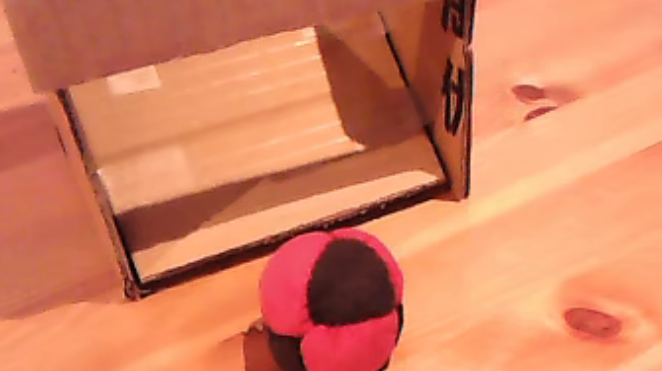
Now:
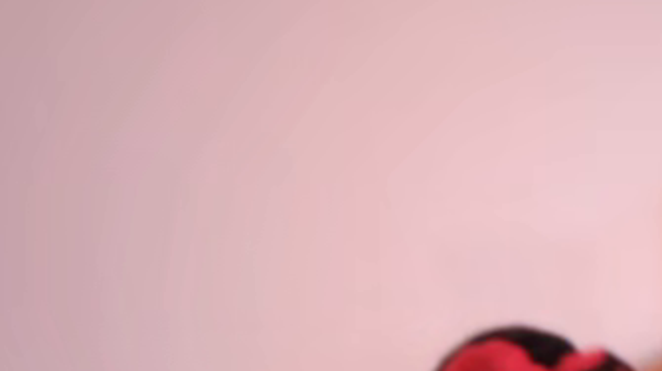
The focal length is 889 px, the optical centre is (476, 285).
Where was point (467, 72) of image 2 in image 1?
out of view
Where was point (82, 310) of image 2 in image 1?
out of view
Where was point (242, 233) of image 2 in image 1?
out of view
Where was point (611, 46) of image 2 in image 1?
out of view
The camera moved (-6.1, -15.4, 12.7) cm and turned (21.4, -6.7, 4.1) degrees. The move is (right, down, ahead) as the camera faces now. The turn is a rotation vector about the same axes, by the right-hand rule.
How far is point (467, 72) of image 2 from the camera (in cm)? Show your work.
Same point in image 1: out of view, so can't triangulate
Estimated depth ≈ 46.3 cm
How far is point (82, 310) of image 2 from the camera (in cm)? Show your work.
Same point in image 1: out of view, so can't triangulate
Estimated depth ≈ 41.1 cm
